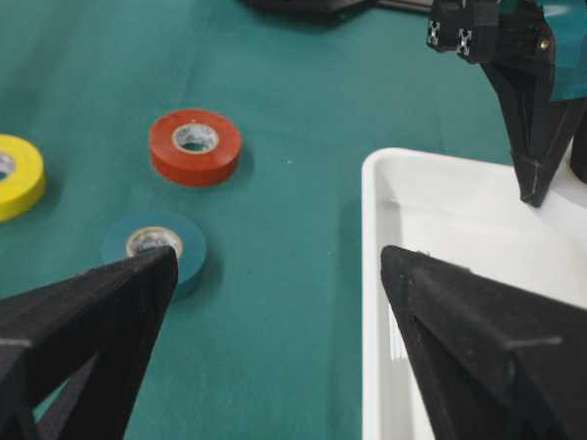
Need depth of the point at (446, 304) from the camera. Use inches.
~4.3 inches
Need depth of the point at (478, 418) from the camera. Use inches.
~4.6 inches
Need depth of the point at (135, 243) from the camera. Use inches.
~17.1 inches
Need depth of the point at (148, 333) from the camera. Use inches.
~5.3 inches
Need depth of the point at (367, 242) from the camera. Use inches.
~16.8 inches
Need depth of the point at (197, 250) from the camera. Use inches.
~17.0 inches
